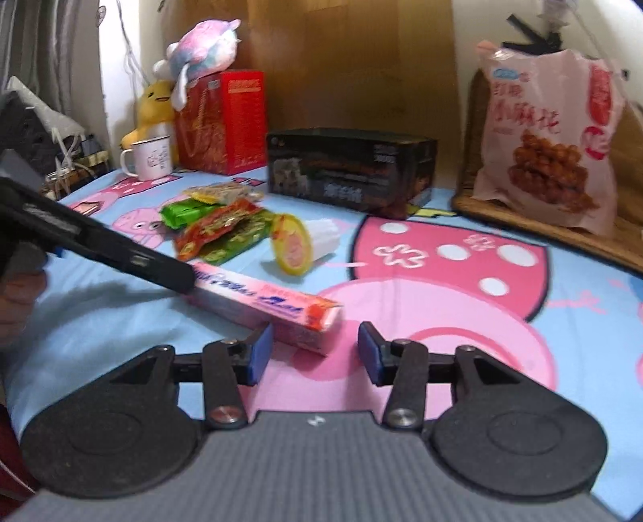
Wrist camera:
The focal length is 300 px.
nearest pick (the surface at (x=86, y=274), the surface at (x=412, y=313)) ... the surface at (x=412, y=313)
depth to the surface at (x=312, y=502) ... 35 millimetres
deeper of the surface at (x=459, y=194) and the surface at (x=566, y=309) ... the surface at (x=459, y=194)
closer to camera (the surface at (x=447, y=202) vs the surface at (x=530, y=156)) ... the surface at (x=530, y=156)
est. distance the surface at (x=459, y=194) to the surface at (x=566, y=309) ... 262 millimetres
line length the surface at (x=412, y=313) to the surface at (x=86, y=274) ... 302 millimetres
